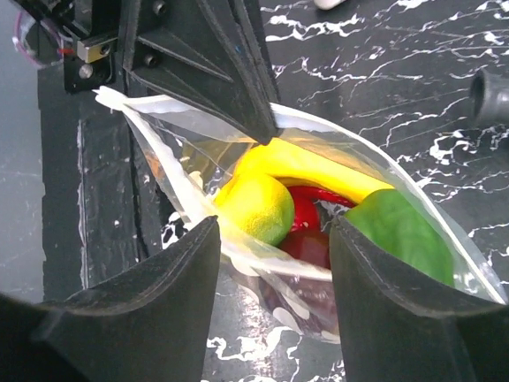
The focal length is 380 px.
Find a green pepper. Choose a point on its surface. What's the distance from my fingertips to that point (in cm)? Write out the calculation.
Where the fingertips would meet: pixel (274, 223), depth ≈ 14.9 cm
Green pepper: pixel (386, 217), depth ≈ 24.8 cm
Ahead = object depth − fingertip depth = 24.8 − 14.9 = 9.9 cm
Right of the fingertips ≈ 7.1 cm
Down from the fingertips ≈ 1.0 cm
Distance = √(ahead² + right² + down²) = √(9.9² + 7.1² + 1.0²) = 12.2 cm
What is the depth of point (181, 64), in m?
0.193
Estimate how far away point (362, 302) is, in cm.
8.9
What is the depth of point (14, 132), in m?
0.509
